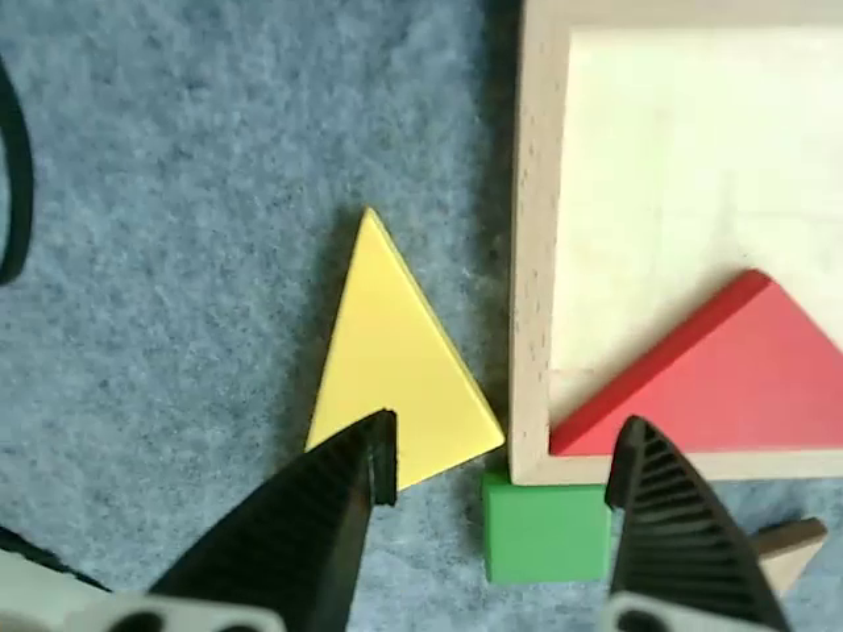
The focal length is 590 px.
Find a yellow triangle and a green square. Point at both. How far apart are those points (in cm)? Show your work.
Yellow triangle: at (393, 358), depth ≈ 14.5 cm
Green square: at (545, 532), depth ≈ 16.4 cm
Difference in the image plane ≈ 6.4 cm
Depth difference = 16.4 - 14.5 = 1.9 cm
Straight-line distance = √(difference in the image plane² + depth difference²) = √(6.4² + 1.9²) = 6.7 cm
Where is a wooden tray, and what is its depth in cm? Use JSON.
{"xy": [694, 111], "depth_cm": 12.6}
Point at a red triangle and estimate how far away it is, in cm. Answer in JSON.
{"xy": [744, 378], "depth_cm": 14.4}
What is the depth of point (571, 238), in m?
0.138
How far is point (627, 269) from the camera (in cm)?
14.1
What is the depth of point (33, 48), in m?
0.124
